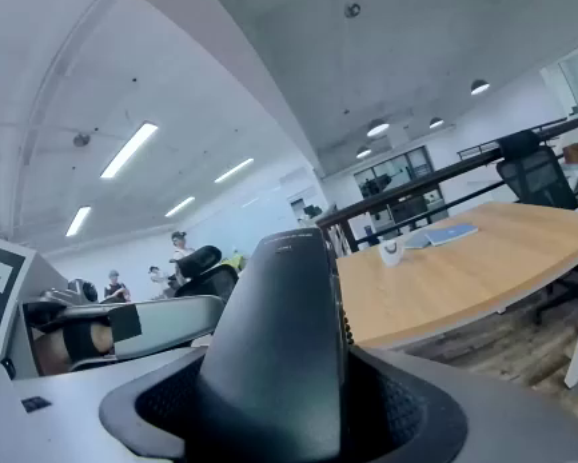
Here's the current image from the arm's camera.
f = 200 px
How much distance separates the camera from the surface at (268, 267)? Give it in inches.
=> 4.9 inches
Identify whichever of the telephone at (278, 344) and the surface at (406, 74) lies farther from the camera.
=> The surface at (406, 74)
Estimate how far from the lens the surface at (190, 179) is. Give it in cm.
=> 521.1 centimeters
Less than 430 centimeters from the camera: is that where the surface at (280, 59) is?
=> Yep
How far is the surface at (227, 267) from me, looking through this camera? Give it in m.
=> 1.310 meters
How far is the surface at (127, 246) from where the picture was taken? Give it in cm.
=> 439.7 centimeters
